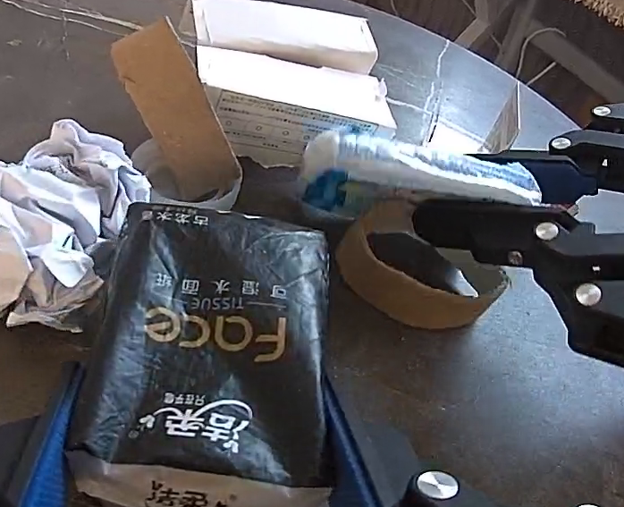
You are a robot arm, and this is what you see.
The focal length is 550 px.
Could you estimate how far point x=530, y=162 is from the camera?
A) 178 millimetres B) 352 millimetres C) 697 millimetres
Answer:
A)
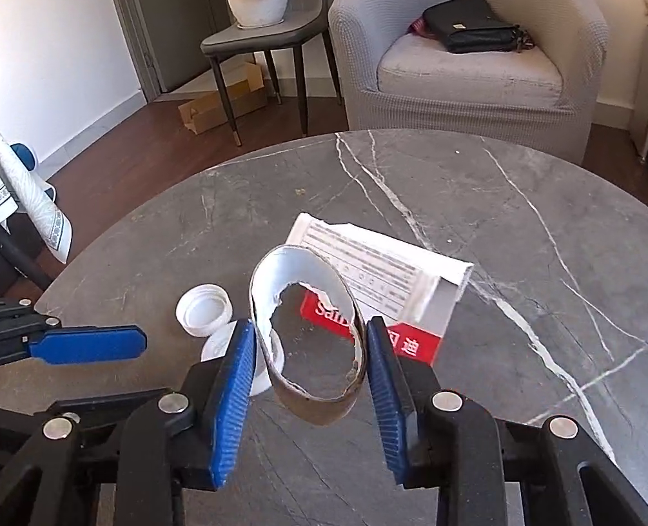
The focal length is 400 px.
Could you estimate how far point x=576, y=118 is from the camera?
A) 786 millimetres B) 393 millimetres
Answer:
A)
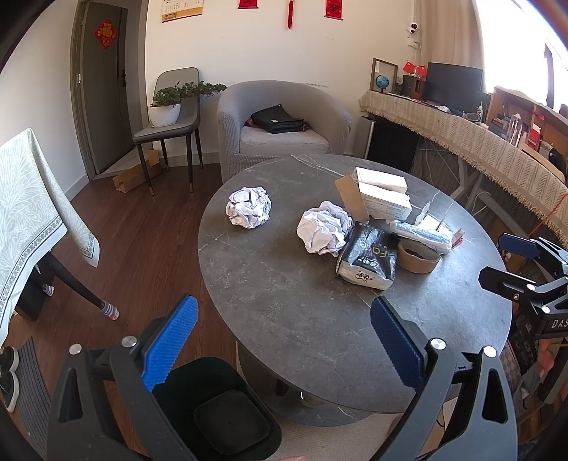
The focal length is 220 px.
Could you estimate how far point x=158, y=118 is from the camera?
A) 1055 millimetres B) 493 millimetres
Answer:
A)
